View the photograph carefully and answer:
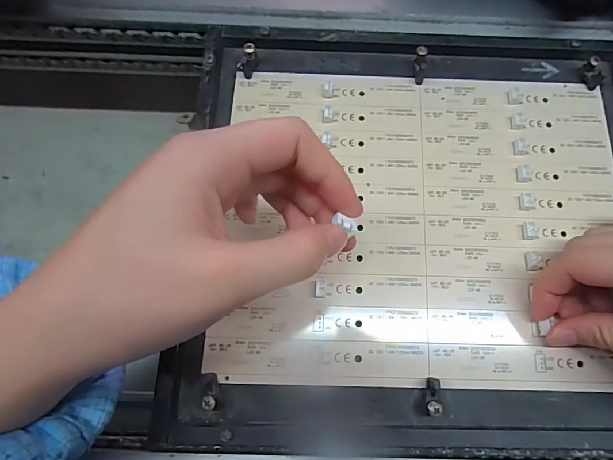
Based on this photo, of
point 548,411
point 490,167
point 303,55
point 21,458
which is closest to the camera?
point 21,458

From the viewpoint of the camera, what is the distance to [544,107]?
0.26m

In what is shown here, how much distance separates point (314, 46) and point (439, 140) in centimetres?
11.2

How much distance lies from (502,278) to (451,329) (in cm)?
4.6

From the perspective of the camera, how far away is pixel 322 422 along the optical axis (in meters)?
0.21

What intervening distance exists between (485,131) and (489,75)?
49 mm

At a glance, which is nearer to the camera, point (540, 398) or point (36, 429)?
point (36, 429)

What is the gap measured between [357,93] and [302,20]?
68 millimetres

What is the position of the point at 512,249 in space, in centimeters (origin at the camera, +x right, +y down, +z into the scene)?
(13.1, 1.2, 22.8)

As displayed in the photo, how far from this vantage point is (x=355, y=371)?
0.21m

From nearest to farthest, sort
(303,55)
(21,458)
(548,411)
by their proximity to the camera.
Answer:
(21,458), (548,411), (303,55)

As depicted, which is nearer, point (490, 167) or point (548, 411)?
point (548, 411)

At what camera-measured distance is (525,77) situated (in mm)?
269

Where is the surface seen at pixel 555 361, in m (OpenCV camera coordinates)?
(0.147, 0.077, 0.205)

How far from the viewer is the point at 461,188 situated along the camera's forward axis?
244 mm

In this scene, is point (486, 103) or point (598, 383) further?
point (486, 103)

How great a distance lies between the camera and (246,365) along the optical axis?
21.8cm

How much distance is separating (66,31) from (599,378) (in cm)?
43.2

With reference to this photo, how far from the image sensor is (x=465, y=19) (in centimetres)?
28.2

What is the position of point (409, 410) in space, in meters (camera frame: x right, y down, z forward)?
(0.058, 0.102, 0.203)

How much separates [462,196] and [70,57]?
32.6 centimetres

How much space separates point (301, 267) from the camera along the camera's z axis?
0.14 m

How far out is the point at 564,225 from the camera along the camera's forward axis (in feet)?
0.76
